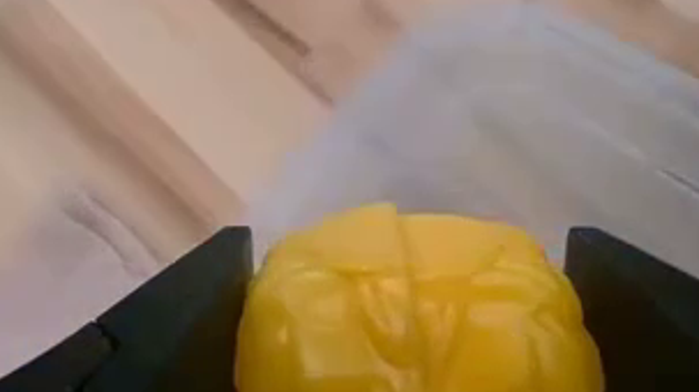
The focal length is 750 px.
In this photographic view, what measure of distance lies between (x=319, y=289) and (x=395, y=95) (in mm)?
168

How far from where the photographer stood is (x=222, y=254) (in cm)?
9.5

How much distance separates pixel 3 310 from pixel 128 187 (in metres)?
0.057

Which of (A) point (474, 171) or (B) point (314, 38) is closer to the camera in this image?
(A) point (474, 171)

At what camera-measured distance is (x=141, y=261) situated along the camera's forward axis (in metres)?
0.249

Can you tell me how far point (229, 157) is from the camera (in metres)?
0.255

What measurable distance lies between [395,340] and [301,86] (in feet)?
0.604

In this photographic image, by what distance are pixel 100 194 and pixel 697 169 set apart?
0.636ft

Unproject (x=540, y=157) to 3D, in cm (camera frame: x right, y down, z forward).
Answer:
(5.9, -1.2, 22.9)

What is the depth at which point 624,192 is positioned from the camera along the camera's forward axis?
0.722ft

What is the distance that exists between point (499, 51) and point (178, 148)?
115 mm

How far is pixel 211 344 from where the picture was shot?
81 mm

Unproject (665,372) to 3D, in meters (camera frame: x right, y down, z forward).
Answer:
(0.034, 0.019, 0.082)

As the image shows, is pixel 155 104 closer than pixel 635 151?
No

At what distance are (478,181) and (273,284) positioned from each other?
0.151 m

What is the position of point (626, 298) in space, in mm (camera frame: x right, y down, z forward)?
(33, 12, 89)

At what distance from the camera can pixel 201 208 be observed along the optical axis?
252 millimetres

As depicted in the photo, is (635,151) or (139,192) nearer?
(635,151)

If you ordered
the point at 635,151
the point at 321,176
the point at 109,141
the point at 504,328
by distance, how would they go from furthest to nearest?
1. the point at 109,141
2. the point at 321,176
3. the point at 635,151
4. the point at 504,328

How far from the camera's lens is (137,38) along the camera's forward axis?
0.923 feet

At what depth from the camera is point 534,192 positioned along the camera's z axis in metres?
0.226

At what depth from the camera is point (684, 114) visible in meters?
0.223

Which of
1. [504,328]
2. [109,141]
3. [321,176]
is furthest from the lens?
[109,141]
